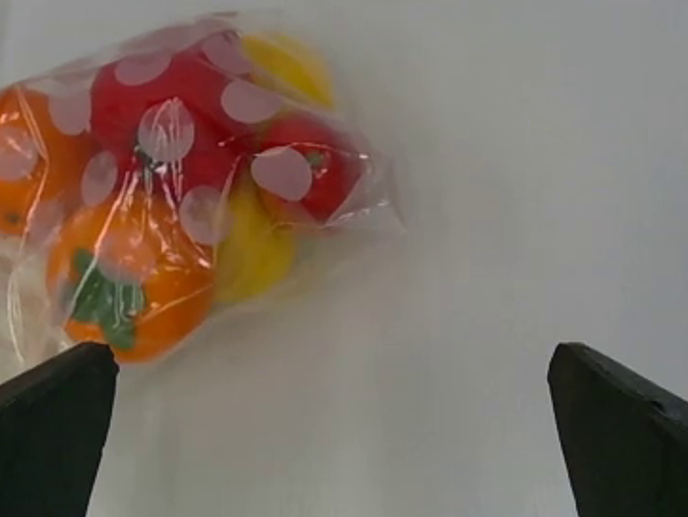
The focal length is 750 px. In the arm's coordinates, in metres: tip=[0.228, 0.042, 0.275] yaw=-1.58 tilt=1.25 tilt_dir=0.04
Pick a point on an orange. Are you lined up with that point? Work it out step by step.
Orange: at (12, 168)
Spot straight below the gripper: (406, 473)
Offset right in the picture ≈ -0.174 m
Offset up in the picture ≈ 0.129 m
Picture right, in the arm's axes = (cos(yaw), sin(yaw)) = (cos(-1.58), sin(-1.58)) = (-0.009, -1.000)
Picture up, in the arm's axes = (-sin(yaw), cos(yaw)) = (1.000, -0.009)
Move = offset right × picture right + offset up × picture up = -0.174 × (-0.009, -1.000) + 0.129 × (1.000, -0.009) = (0.131, 0.173) m
New position = tip + move = (0.228, 0.042) + (0.131, 0.173) = (0.359, 0.215) m
Length of the move = √(0.131² + 0.173²) = 0.217 m
Lined up (within 0.02 m)? 0.217 ≥ 0.02, so no
